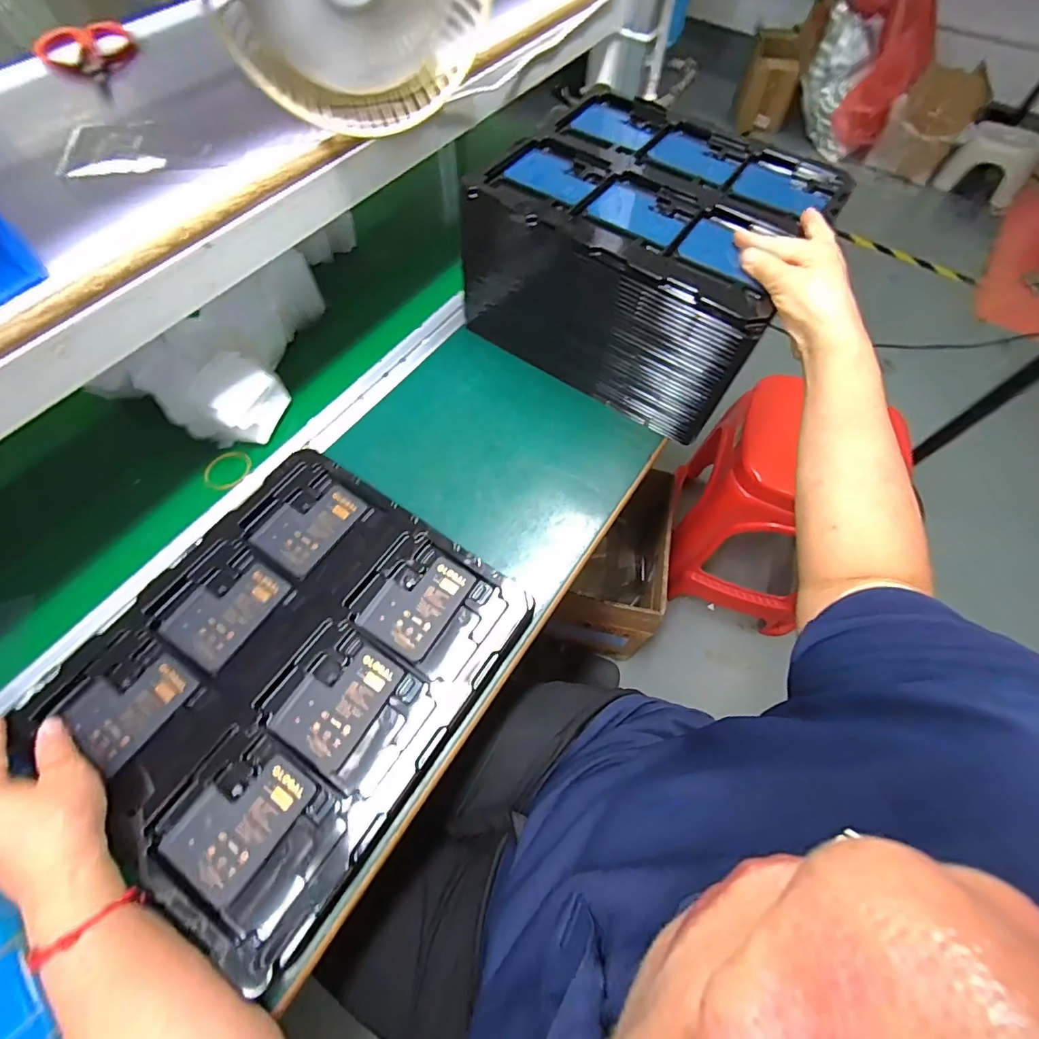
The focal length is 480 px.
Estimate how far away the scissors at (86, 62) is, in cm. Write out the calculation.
Opposite edges: (32, 46), (112, 89)
Physical size across the view ≈ 8.1 cm
Size in the image = sqrt((112 - 32)^2 + (89 - 46)^2) = 91 px
Depth = focal length * physical size / size in the image = 480 * 8.1 / 91 = 42.7 cm
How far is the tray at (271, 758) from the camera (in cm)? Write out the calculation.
Opposite edges: (452, 540), (123, 873)
Physical size across the view ≈ 38.9 cm
Size in the image = sqrt((452 - 123)^2 + (873 - 540)^2) = 468 px
Depth = focal length * physical size / size in the image = 480 * 38.9 / 468 = 39.9 cm
